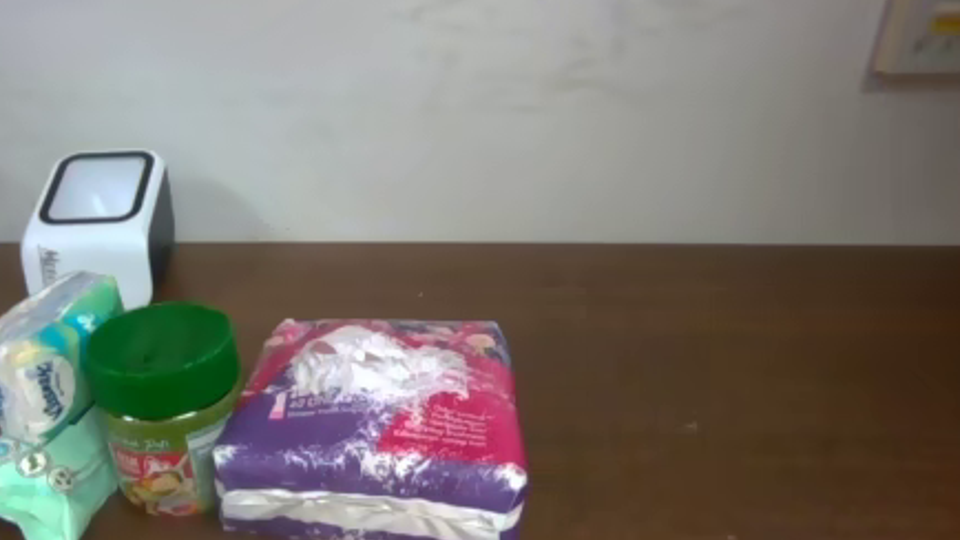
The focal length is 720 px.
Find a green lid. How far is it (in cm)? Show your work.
Pixel: (162, 357)
Endpoints: (86, 380), (235, 343)
Apparent span = √((235 - 86)² + (380 - 343)²) = 154 px
Actual span ≈ 6.4 cm
Distance from the camera = focal length · actual span / apparent span = 720 · 6.4 / 154 = 29.9 cm
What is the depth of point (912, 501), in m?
0.34
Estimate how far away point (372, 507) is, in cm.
30.6
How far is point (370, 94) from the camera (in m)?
0.57
